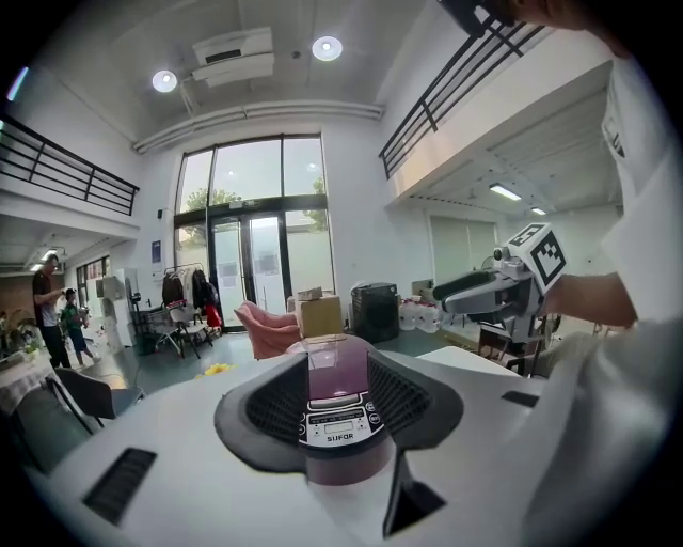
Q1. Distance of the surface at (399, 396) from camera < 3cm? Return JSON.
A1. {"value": false}

